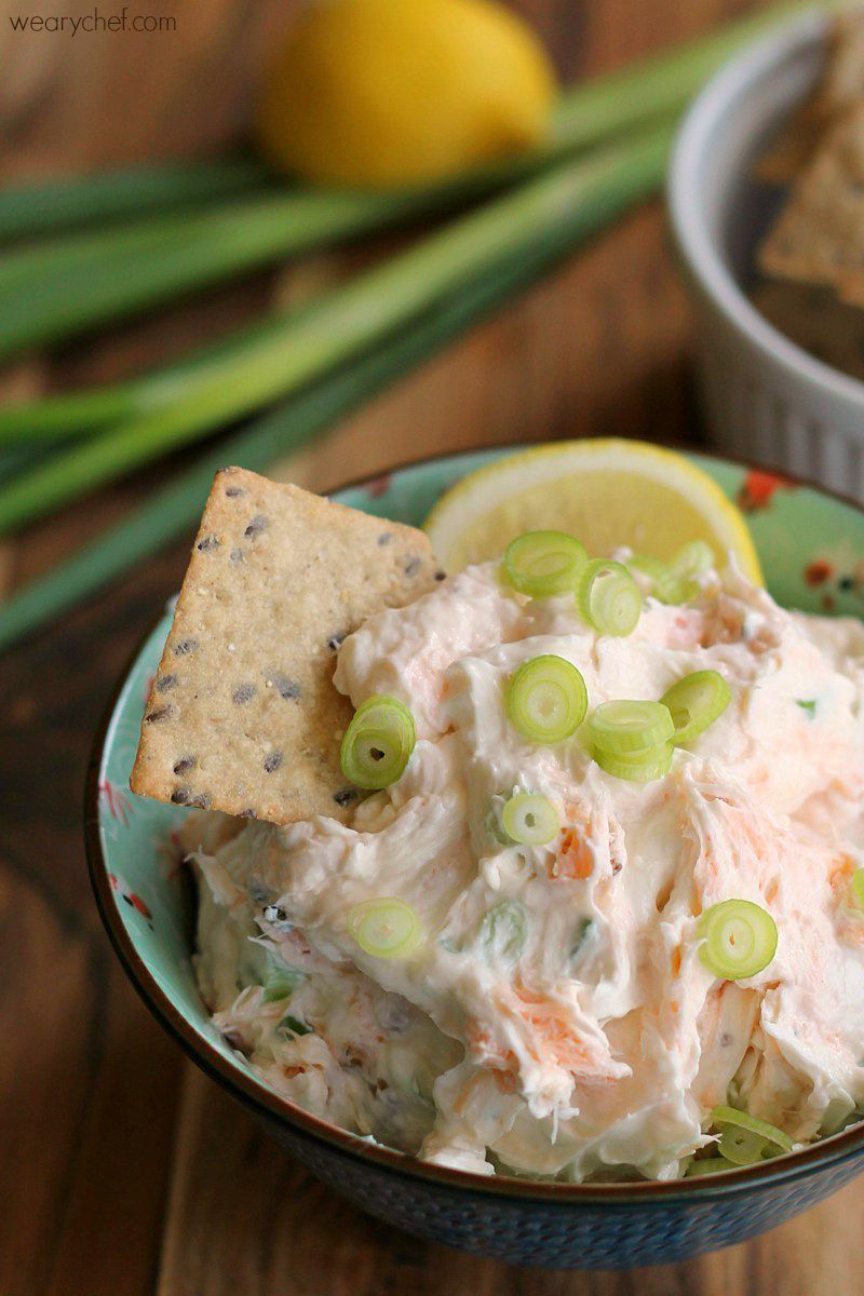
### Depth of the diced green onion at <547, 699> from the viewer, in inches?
11.6 inches.

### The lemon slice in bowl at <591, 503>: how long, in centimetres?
5.0 centimetres.

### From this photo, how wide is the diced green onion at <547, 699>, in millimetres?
12 millimetres.

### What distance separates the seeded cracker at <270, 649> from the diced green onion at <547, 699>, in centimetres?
4.2 centimetres.

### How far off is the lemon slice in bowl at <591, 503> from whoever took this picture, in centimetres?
35.2 centimetres.

